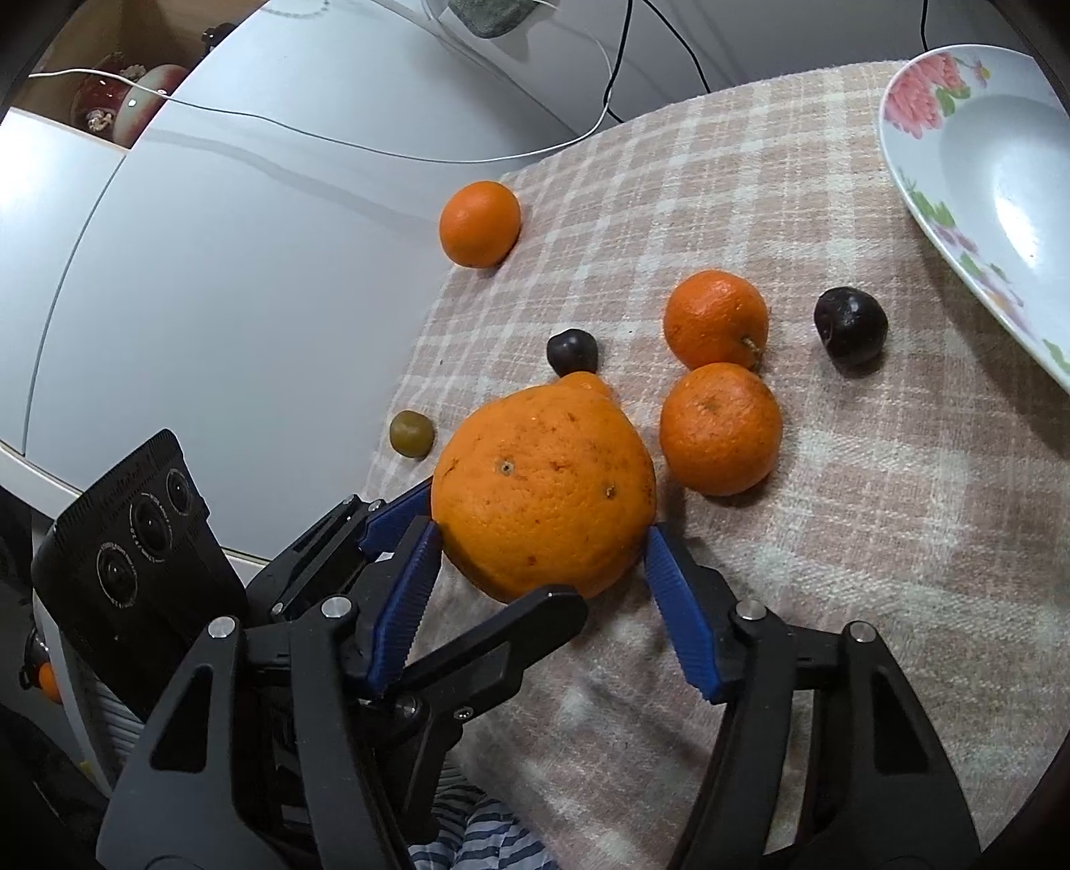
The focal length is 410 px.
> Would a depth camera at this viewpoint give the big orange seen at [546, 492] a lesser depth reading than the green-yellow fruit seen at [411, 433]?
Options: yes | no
yes
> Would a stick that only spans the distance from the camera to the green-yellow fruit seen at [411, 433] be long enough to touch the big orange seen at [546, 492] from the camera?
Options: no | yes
yes
